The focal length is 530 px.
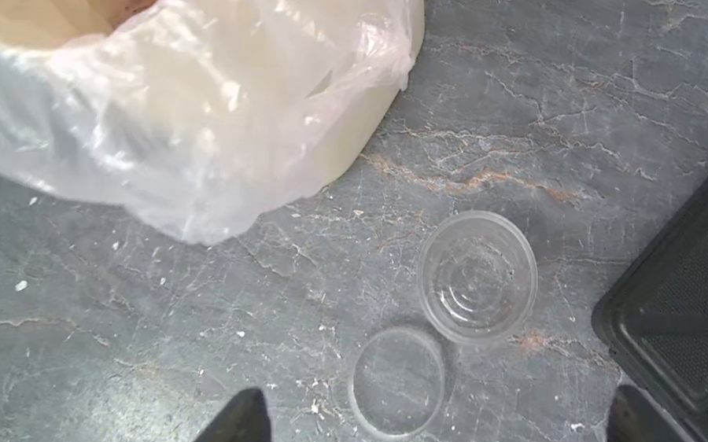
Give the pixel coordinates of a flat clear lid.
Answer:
(398,381)

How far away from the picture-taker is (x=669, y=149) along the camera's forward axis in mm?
365

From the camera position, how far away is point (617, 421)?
9.2 centimetres

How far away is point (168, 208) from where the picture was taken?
7.85 inches

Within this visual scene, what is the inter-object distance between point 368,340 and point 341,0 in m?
0.27

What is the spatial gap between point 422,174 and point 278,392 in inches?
6.83

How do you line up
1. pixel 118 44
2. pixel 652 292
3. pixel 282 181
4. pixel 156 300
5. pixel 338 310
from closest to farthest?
1. pixel 118 44
2. pixel 282 181
3. pixel 652 292
4. pixel 338 310
5. pixel 156 300

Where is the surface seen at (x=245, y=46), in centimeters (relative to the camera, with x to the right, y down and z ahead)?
(-3.1, -4.9, 15.8)

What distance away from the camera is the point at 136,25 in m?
0.15

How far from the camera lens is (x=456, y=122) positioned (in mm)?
402

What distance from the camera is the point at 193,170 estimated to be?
17.5 centimetres

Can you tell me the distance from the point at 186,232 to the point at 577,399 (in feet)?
0.92

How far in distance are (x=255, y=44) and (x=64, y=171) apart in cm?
7.9

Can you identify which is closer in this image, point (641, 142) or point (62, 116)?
point (62, 116)

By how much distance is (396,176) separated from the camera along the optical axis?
1.329ft

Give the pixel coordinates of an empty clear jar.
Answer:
(478,282)

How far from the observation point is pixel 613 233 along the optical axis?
1.204 ft

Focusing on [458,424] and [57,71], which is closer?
[57,71]

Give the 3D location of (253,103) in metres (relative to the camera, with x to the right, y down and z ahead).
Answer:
(-0.030, -0.035, 0.166)
